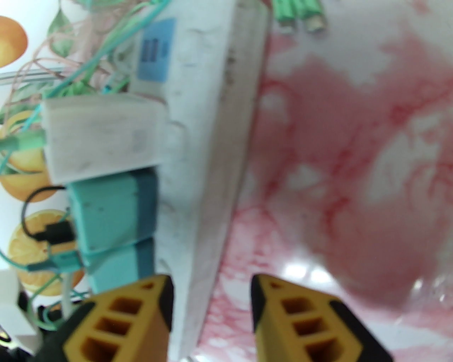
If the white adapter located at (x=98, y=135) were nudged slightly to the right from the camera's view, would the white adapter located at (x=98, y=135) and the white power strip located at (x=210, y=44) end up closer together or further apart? Closer together
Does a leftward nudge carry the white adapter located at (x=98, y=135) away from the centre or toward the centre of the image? Away from the centre
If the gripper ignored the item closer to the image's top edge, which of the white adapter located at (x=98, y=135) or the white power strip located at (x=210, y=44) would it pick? The white adapter
